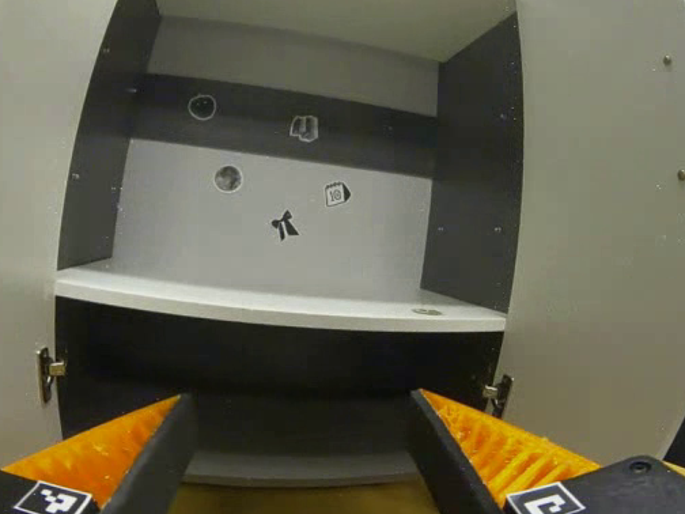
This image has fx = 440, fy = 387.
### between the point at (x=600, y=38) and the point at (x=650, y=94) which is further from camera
point at (x=600, y=38)

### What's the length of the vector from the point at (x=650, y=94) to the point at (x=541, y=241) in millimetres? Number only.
194

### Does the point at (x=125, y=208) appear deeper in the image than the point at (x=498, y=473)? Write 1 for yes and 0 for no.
1

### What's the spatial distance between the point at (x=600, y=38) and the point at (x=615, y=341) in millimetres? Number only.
298

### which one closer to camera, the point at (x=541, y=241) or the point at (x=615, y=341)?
point at (x=615, y=341)

